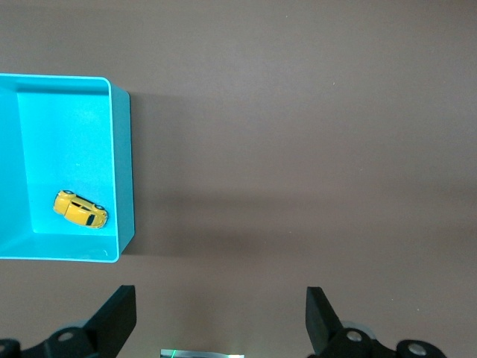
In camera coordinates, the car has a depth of 22.0 inches.
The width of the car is 2.0 inches.
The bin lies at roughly 20.2 inches from the camera.
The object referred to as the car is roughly 4.1 inches long.
